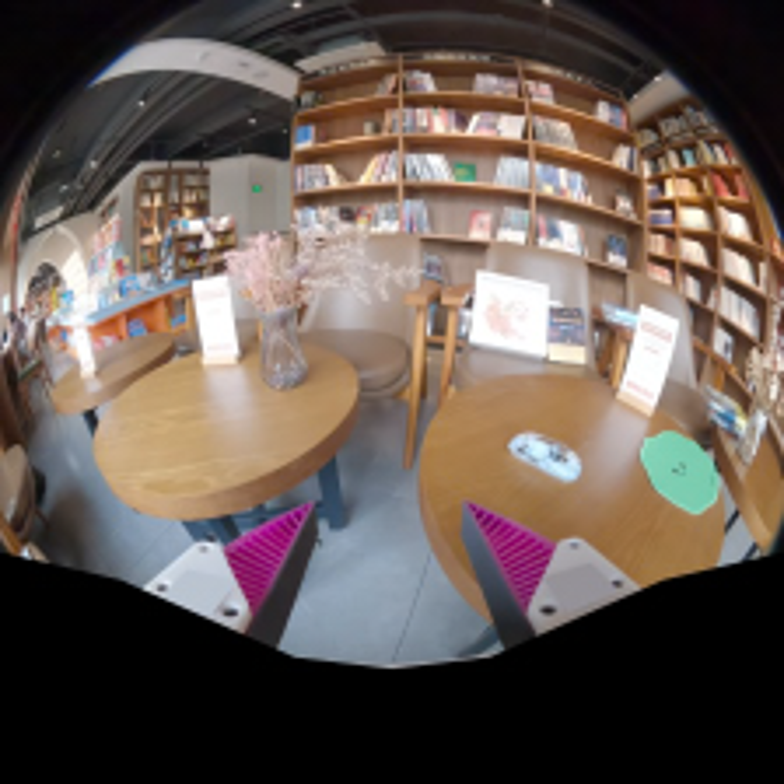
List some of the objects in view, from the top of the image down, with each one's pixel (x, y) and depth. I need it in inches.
1. book: [463, 173]; 67.6 in
2. book: [516, 222]; 64.5 in
3. book: [481, 225]; 74.6 in
4. book: [614, 246]; 60.2 in
5. brown chair: [565, 278]; 40.0 in
6. white sign: [509, 313]; 41.3 in
7. white sign: [218, 334]; 25.2 in
8. brown chair: [386, 341]; 43.7 in
9. book: [565, 341]; 38.5 in
10. glass vase: [281, 358]; 20.8 in

